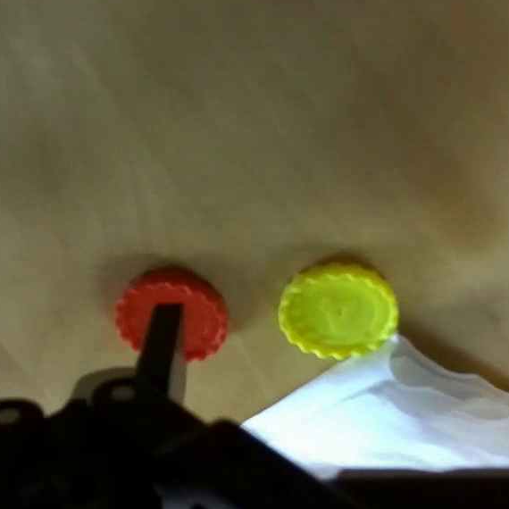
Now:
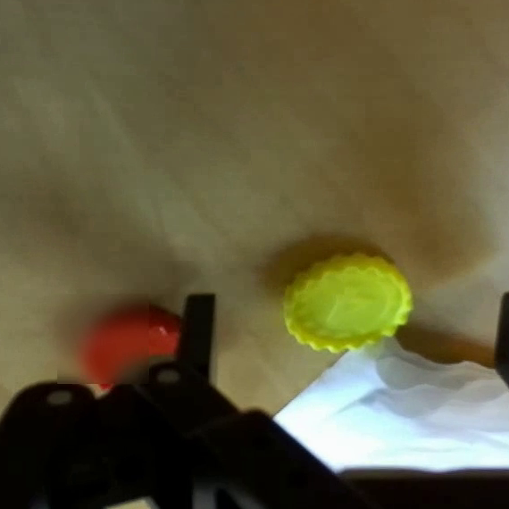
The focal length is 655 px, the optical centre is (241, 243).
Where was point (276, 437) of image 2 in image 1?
on the gripper
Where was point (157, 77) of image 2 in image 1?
[130, 39]
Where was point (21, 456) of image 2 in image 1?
on the gripper
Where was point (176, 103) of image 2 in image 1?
[147, 65]
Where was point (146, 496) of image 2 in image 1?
on the gripper
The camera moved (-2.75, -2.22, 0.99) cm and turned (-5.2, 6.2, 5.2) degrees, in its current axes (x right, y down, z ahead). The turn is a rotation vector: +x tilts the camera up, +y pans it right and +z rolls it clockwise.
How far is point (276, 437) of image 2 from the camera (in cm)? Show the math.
Match in image 1: it moves with the camera, so can't triangulate
Depth by eye ≈ 9.5 cm
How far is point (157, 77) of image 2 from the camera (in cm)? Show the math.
Match in image 1: (130, 39)
Lens distortion: small
With the camera's turn undone = (130, 39) rotated by (5.2, -6.2, -5.2) degrees = (28, -20)
Parallax in x = 28 − 157 = -129 px
Pixels from centre = 28 − 241 = -213 px
Depth = (focal length × move right − pixels from centre × move ahead) ÷ parallax = (655 × (-2.75) − (-213) × 0.99) ÷ (-129) = (-1801.25 − (-210.87)) ÷ (-129) = -1590.38 ÷ (-129) = 12.3 cm
